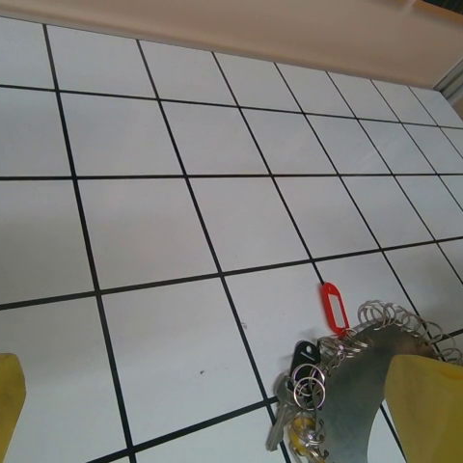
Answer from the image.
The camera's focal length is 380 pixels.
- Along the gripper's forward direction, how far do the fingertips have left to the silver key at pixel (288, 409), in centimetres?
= 11.5
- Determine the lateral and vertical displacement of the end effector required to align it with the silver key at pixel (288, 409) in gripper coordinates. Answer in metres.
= 0.060 right; 0.157 down
